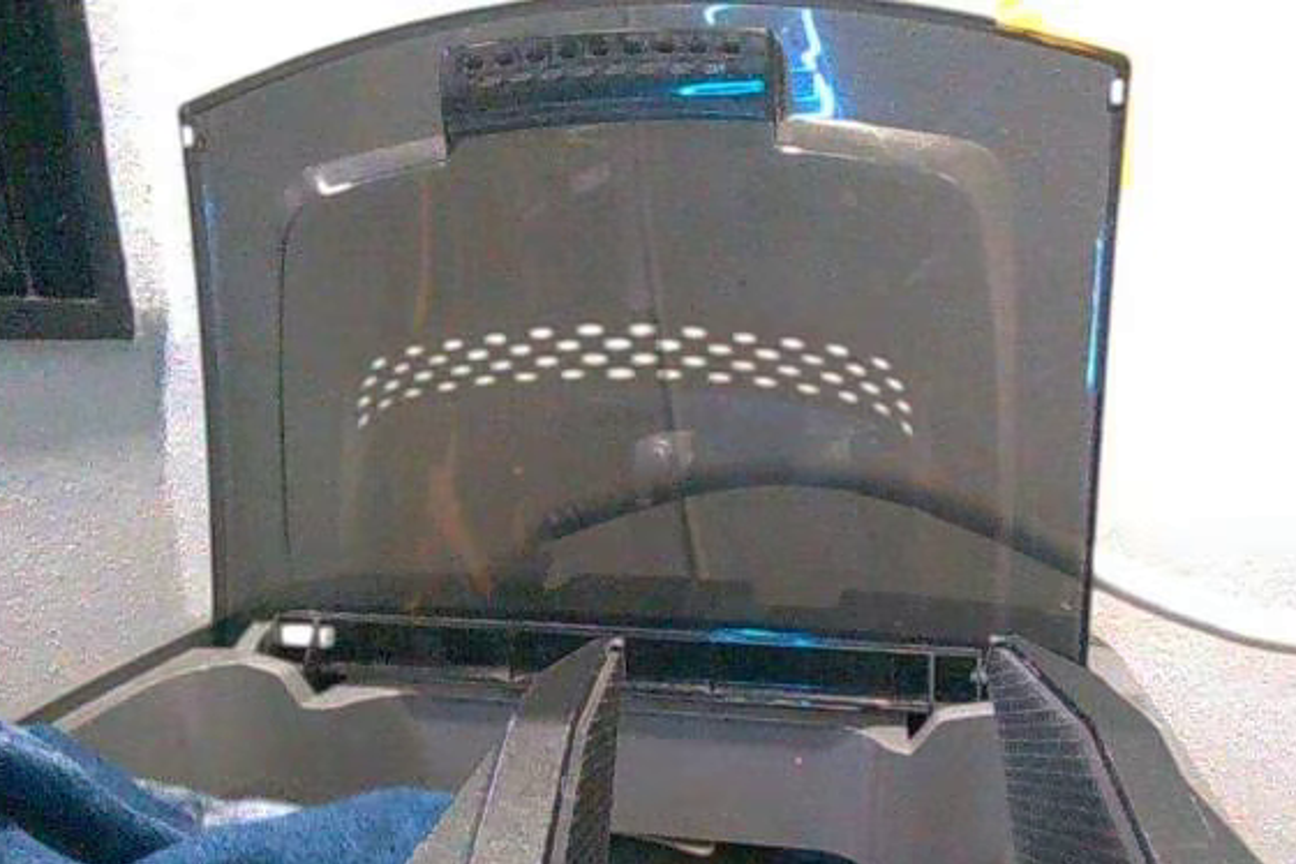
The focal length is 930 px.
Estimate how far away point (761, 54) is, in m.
0.38
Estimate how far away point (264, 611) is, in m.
0.47
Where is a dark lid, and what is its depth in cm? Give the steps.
Location: (687, 317)
Endpoints: (203, 294), (1103, 336)
Apparent size = √((1103 - 203)² + (336 - 294)²) = 901 px
Real size ≈ 41.9 cm
Distance from the camera = focal length × real size / apparent size = 930 × 41.9 / 901 = 43.2 cm
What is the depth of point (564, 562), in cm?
45.3
